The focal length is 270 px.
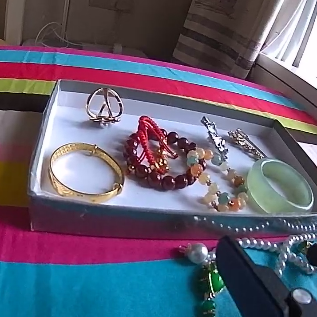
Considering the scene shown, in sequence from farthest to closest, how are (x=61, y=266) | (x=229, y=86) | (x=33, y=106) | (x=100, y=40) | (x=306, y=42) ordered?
(x=100, y=40)
(x=306, y=42)
(x=229, y=86)
(x=33, y=106)
(x=61, y=266)

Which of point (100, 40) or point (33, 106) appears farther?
point (100, 40)

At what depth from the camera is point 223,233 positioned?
19.2cm

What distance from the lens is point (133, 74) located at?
0.430 metres

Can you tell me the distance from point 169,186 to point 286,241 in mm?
111

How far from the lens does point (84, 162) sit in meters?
0.216

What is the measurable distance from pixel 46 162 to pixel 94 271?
9.6 cm

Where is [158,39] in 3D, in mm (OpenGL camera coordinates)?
(20, 535, -1160)

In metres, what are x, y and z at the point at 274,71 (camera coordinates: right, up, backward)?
(0.348, 0.248, -0.722)

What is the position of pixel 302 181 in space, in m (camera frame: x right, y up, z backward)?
(0.157, -0.024, -0.267)

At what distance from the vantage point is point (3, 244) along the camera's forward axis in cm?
13.9

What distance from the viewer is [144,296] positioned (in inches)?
5.67

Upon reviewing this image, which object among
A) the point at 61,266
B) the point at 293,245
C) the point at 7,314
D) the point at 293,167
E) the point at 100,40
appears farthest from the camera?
the point at 100,40

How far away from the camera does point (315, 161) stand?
1.262ft

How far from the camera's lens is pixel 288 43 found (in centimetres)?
78.0

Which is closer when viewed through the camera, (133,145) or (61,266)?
(61,266)

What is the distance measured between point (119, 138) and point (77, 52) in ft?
0.934

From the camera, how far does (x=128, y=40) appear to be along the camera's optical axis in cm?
111.8

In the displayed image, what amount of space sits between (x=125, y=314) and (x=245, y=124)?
286 millimetres

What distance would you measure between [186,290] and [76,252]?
0.237ft

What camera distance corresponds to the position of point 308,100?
617 mm

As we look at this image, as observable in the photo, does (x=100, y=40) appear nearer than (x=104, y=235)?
No
